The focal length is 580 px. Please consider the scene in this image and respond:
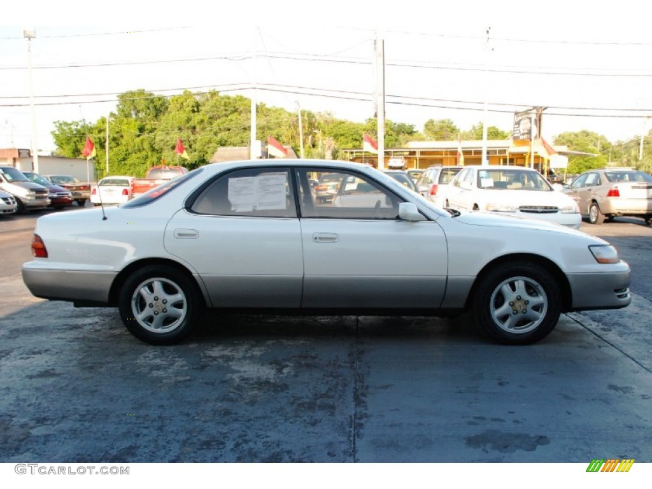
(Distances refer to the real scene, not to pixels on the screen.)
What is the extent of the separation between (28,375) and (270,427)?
206cm

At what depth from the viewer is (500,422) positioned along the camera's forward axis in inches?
139

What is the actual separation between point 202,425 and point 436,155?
171 feet

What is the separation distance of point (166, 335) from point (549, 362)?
3136 mm

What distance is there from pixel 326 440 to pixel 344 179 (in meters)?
2.42

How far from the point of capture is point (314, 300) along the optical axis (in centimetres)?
484

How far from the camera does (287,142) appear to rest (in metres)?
61.9

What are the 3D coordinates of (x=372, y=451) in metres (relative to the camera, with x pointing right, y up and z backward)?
(0.25, -1.12, -3.16)

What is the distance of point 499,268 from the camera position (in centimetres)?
486

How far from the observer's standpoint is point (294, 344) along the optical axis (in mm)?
5059

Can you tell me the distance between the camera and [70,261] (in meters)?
4.84

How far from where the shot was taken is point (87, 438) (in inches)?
131

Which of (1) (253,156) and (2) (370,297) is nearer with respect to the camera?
(2) (370,297)

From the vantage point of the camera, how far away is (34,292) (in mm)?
4930

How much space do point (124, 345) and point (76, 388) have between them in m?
0.99

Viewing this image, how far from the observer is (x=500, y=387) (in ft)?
13.4

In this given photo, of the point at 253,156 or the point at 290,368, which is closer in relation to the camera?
the point at 290,368

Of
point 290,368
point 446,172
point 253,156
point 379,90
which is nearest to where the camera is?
point 290,368

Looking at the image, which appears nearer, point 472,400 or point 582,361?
point 472,400

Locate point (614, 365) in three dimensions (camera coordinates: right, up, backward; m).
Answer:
(2.26, -0.95, -4.56)

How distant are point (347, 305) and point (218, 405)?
4.88 ft

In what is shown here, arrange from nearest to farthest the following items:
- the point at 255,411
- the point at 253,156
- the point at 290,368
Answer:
1. the point at 255,411
2. the point at 290,368
3. the point at 253,156

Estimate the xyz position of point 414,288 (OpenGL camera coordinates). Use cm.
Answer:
(73, -36, -480)
